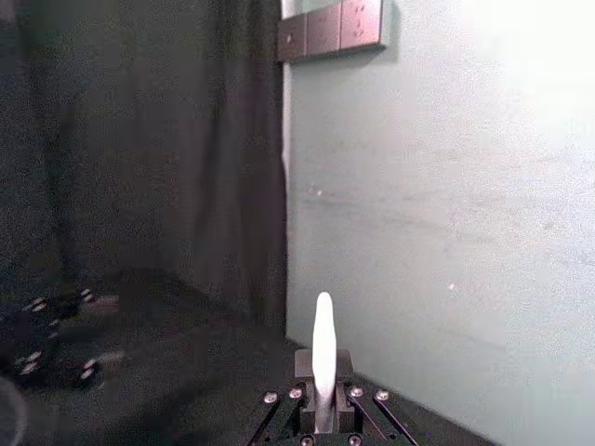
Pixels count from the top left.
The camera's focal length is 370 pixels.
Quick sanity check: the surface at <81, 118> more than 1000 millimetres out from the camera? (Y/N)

N

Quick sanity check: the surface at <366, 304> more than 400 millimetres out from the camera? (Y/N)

Y

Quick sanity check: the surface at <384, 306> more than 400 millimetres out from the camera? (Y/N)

Y

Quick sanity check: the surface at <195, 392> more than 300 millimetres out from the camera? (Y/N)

Y

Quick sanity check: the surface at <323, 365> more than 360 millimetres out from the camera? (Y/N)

N

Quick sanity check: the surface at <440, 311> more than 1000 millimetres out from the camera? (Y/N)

N

